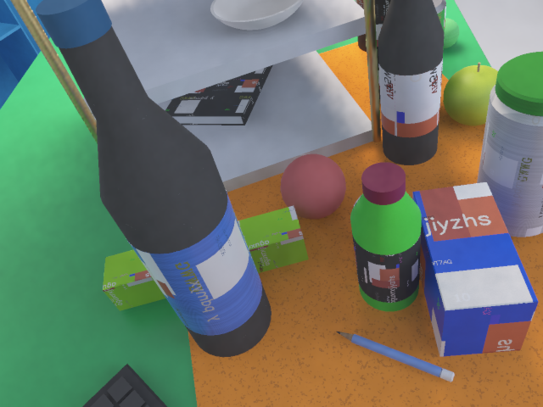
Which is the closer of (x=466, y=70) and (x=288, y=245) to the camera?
(x=288, y=245)

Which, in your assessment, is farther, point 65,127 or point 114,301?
point 65,127

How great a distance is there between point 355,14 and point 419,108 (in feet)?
0.364

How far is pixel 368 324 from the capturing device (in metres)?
0.409

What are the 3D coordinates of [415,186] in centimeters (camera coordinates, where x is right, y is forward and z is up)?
(15.2, 50.4, 1.7)

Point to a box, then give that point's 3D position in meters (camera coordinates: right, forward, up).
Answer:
(472,273), at (0.143, 0.341, -0.050)

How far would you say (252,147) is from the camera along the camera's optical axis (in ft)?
1.895

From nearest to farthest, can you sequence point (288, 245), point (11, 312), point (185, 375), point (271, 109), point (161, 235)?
point (161, 235) < point (185, 375) < point (288, 245) < point (11, 312) < point (271, 109)

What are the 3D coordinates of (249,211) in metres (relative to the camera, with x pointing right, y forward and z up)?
(-0.025, 0.529, -0.009)

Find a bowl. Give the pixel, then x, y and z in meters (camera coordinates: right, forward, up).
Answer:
(253,12), at (-0.019, 0.504, 0.202)

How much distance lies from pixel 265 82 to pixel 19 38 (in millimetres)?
1300

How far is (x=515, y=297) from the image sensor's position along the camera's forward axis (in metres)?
0.322

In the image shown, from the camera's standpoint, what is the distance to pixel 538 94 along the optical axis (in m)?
0.336

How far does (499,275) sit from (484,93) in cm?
24.6

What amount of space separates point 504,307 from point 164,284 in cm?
23.5

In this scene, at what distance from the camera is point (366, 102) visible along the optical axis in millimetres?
621

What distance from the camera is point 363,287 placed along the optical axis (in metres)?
0.409

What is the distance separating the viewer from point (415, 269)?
0.382 meters

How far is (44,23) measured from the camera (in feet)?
0.734
